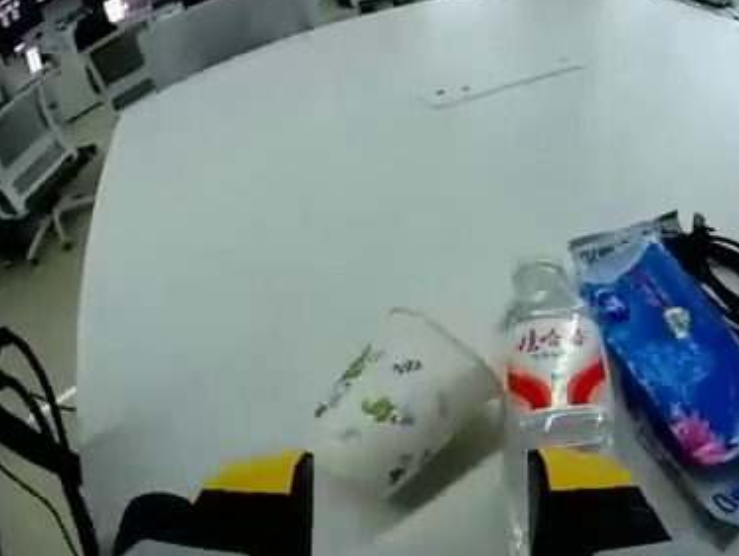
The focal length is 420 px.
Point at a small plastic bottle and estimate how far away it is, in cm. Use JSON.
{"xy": [560, 402], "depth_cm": 16.3}
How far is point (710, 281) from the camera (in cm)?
23.0
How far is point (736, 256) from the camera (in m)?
0.255
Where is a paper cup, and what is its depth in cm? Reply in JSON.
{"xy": [415, 382], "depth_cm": 17.0}
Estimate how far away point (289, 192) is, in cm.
37.8
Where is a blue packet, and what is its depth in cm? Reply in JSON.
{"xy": [692, 378], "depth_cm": 18.1}
